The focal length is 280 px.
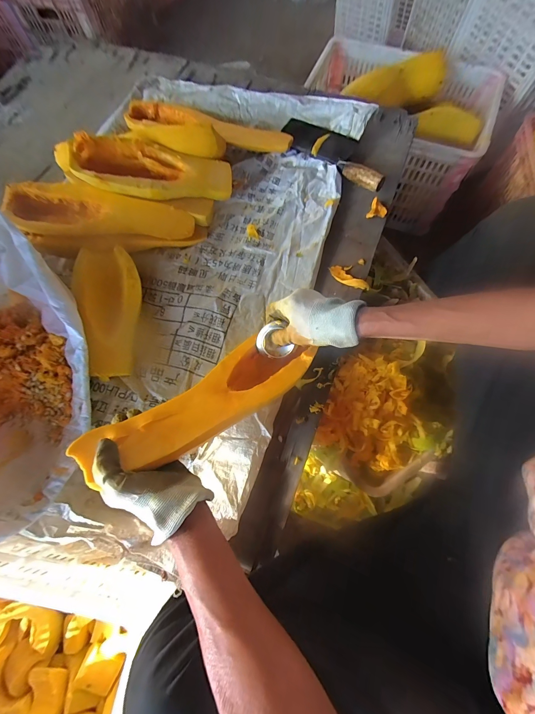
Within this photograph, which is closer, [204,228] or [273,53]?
[204,228]

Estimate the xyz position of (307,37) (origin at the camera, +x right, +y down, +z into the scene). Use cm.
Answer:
(14.9, -118.1, 104.3)

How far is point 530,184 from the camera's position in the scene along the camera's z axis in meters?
0.641

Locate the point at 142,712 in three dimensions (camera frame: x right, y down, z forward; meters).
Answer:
(-0.101, 0.289, 0.230)

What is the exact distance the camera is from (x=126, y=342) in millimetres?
454

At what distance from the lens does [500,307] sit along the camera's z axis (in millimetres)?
299

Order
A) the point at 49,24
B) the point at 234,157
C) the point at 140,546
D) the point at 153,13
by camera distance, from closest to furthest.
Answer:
the point at 140,546
the point at 234,157
the point at 49,24
the point at 153,13

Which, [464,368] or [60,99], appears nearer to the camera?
[464,368]

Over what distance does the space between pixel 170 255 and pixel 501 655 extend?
0.612 metres

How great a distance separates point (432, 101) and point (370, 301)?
25.63 inches

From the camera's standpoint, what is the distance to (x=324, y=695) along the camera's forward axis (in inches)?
9.08

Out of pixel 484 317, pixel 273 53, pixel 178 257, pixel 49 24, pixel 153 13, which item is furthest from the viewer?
pixel 273 53

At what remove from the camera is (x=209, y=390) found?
37.0 centimetres

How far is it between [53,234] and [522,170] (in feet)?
3.218

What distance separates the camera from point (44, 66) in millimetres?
614

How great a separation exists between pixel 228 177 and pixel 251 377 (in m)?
0.385

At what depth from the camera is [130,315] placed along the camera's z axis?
462 millimetres

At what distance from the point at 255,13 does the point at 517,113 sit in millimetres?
985

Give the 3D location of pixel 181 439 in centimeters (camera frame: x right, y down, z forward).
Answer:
(-10.3, 9.8, 33.5)

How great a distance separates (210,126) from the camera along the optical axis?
0.477m

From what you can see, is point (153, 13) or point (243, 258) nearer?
point (243, 258)

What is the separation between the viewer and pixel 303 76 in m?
1.212

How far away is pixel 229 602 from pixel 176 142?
0.645 meters
